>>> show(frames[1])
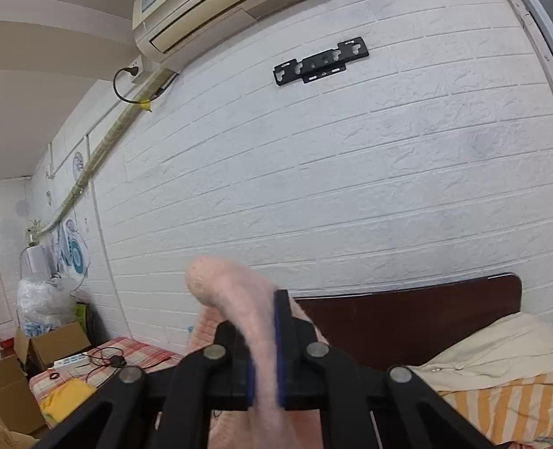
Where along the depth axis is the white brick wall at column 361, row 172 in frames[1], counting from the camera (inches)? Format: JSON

{"estimate_in": 22.7}

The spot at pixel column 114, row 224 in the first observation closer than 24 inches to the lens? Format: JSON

{"estimate": false}

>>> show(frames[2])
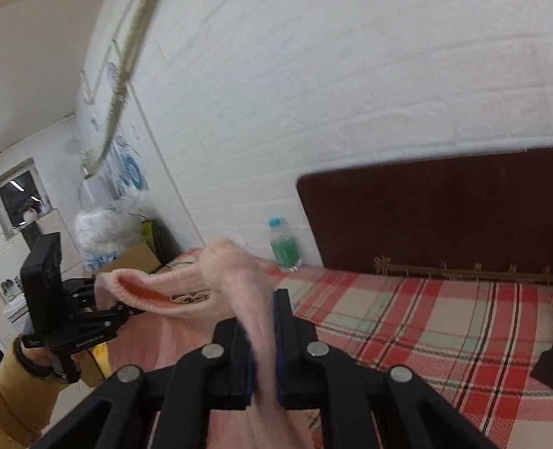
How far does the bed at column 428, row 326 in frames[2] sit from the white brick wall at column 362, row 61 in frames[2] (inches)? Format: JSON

{"estimate_in": 18.2}

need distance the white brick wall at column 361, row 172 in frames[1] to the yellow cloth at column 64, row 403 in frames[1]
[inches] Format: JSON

{"estimate_in": 38.6}

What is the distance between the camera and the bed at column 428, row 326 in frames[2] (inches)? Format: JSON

{"estimate_in": 15.3}

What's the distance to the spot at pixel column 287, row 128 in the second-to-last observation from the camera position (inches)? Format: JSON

{"estimate_in": 25.1}

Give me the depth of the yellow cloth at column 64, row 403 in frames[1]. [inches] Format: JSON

{"estimate_in": 17.7}

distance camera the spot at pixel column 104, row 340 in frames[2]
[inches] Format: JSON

{"estimate_in": 8.1}

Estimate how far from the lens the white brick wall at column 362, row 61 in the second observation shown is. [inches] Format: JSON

{"estimate_in": 15.4}

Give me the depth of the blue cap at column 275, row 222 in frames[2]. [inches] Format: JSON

{"estimate_in": 28.9}

